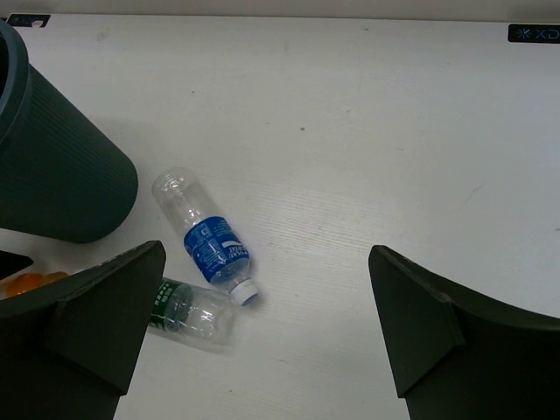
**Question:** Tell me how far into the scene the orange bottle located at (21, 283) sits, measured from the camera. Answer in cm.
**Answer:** ~47.7 cm

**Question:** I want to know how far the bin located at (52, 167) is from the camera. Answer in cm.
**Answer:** ~37.5 cm

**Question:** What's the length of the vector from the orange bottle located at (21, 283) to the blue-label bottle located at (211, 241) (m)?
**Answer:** ~0.291 m

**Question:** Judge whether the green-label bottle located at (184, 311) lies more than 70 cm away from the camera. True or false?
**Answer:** false

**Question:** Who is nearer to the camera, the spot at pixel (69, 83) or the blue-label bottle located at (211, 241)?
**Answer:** the blue-label bottle located at (211, 241)

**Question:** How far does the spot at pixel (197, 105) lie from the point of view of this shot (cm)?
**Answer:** ~57.6 cm

